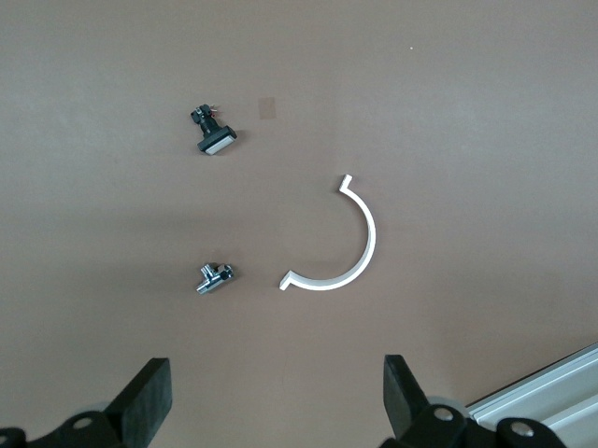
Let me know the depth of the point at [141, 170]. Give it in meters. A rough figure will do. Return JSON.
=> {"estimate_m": 0.53}
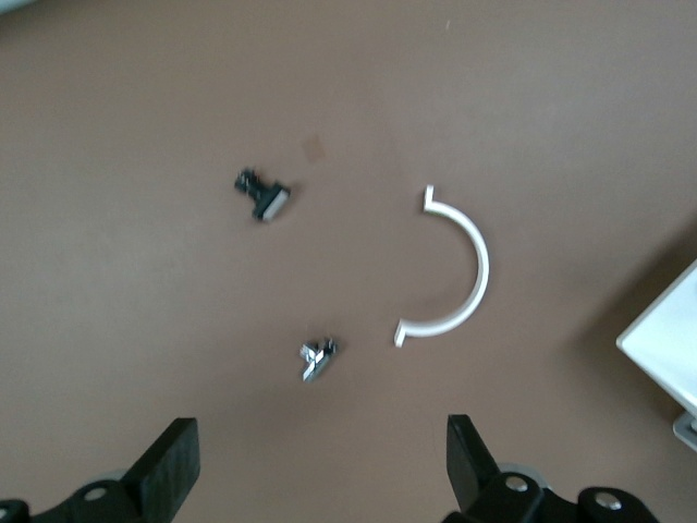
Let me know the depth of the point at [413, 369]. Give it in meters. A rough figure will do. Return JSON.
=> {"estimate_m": 0.54}
